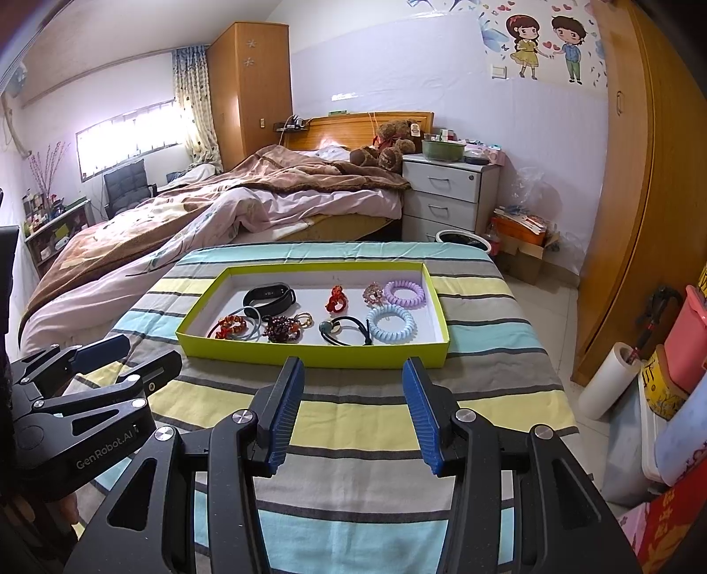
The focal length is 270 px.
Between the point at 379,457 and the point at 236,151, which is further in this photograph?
the point at 236,151

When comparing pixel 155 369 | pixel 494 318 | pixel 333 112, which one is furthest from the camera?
pixel 333 112

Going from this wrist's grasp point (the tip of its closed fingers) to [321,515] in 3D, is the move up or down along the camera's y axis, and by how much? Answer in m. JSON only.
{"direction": "down", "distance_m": 0.111}

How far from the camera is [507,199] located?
1.27 m

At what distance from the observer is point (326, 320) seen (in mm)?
309

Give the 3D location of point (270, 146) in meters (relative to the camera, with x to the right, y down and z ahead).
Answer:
(-0.701, -1.293, 2.016)

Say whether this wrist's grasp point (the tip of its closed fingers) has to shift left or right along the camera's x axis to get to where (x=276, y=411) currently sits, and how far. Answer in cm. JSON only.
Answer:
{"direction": "left", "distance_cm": 2.6}

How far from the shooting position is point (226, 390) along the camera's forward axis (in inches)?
9.04

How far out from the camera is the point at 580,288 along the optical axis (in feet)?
3.66

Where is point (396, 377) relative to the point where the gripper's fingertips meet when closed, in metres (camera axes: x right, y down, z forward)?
(0.040, 0.038, 0.109)

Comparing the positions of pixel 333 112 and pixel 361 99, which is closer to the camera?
pixel 361 99

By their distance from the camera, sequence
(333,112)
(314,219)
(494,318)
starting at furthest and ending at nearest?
(333,112) → (314,219) → (494,318)

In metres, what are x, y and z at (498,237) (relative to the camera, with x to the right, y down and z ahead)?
(0.746, -0.299, 1.214)

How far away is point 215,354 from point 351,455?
171mm

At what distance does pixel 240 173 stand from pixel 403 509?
7.566ft

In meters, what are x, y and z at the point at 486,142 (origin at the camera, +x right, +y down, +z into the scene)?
(0.776, -0.885, 1.245)

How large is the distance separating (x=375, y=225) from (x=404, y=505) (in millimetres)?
1202

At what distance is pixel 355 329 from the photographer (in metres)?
0.29

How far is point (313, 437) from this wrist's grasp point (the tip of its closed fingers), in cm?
10.4

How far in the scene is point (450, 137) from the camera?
4.454 ft

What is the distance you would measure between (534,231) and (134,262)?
5.370ft

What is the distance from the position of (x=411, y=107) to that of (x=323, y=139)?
803mm

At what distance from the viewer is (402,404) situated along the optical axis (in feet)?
0.71

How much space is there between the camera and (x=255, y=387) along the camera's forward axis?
23.5 centimetres

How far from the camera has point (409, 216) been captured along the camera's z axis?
131.7 cm

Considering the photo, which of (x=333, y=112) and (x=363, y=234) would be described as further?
(x=333, y=112)

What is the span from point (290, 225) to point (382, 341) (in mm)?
775
